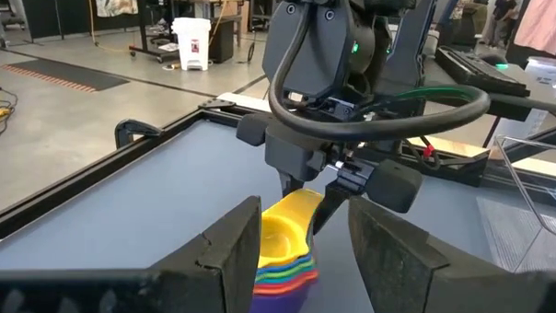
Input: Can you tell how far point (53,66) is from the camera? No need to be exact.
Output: Roughly 358 cm from the viewpoint.
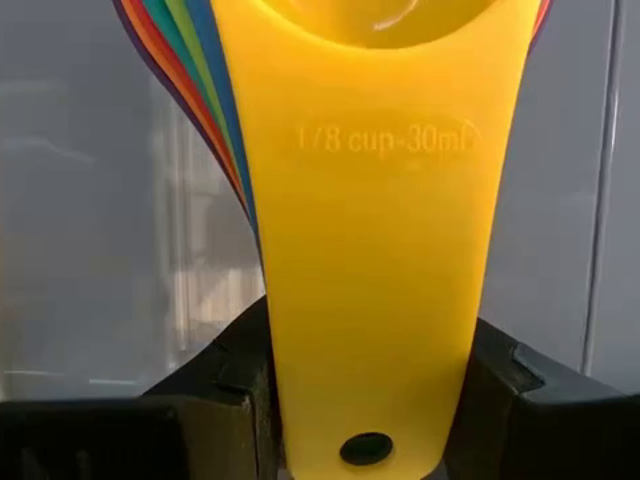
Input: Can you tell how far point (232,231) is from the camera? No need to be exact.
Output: Roughly 21 cm from the viewpoint.
